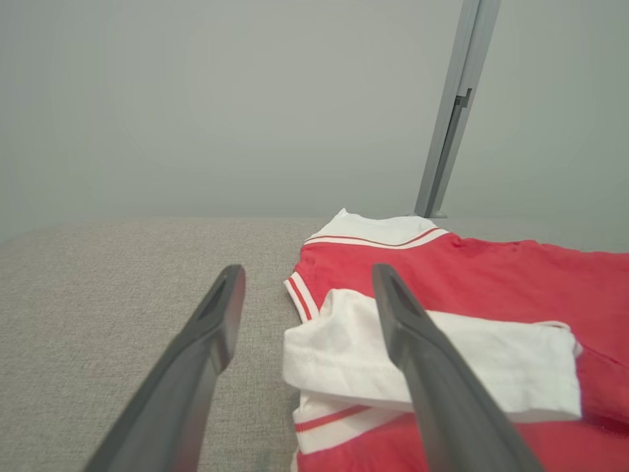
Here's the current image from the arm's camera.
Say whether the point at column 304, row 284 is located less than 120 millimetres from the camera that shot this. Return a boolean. False
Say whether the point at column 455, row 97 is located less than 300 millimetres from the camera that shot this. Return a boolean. False
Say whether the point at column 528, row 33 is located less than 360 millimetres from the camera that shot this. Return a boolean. False
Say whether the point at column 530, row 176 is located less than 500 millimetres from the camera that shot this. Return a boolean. False
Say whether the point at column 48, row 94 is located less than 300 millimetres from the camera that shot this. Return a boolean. False
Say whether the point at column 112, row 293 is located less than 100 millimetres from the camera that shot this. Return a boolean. False
